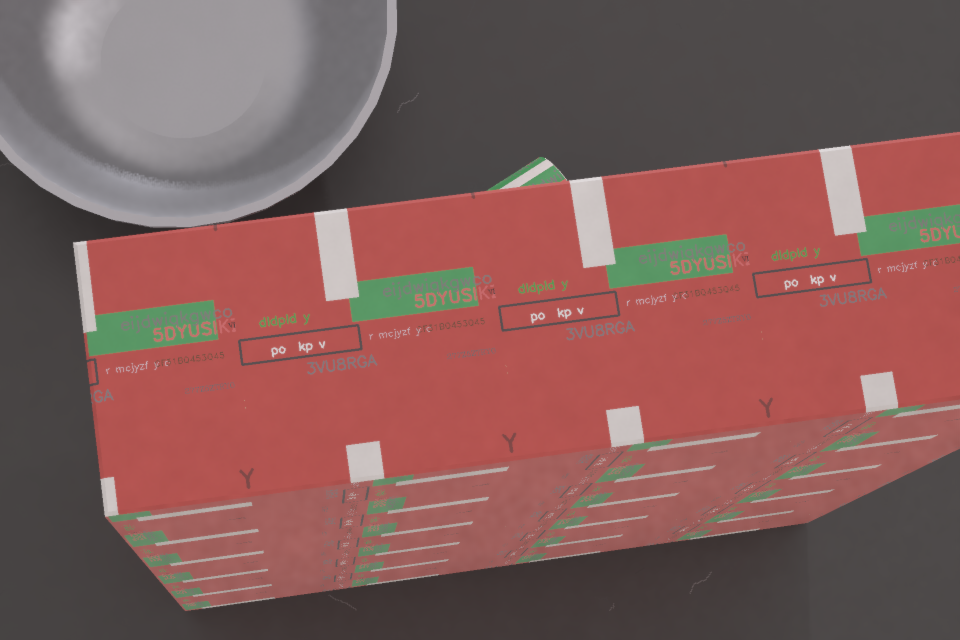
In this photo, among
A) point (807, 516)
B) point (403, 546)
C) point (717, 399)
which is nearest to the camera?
point (717, 399)

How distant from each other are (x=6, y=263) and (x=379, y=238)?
308 millimetres

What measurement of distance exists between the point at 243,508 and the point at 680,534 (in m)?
0.268

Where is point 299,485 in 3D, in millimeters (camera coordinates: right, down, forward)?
(-36, 33, 445)

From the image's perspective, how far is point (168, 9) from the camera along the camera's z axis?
75.0cm

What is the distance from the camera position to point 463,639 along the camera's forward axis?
0.720 meters

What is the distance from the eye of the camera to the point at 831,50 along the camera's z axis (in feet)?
2.520

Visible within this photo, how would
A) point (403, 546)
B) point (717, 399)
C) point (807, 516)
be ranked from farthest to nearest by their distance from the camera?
1. point (807, 516)
2. point (403, 546)
3. point (717, 399)

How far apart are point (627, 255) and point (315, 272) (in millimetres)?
64

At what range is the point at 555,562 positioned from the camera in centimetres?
72.7

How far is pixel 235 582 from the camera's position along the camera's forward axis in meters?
0.637

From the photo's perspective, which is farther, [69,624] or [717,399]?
[69,624]

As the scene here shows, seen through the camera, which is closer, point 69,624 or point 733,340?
point 733,340

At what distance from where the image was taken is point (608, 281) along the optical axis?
45.8cm

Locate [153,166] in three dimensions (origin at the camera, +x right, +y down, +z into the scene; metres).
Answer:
(-0.107, -0.050, 0.736)

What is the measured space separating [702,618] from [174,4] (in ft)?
0.881

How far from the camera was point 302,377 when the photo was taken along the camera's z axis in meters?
0.449

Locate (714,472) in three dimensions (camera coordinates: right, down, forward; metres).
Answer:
(0.056, 0.036, 0.531)

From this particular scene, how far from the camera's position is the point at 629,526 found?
2.120ft

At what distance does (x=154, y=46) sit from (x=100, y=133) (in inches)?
1.39

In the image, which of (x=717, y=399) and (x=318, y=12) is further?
(x=318, y=12)

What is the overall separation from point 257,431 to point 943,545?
0.355 meters

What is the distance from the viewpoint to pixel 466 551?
0.648 meters
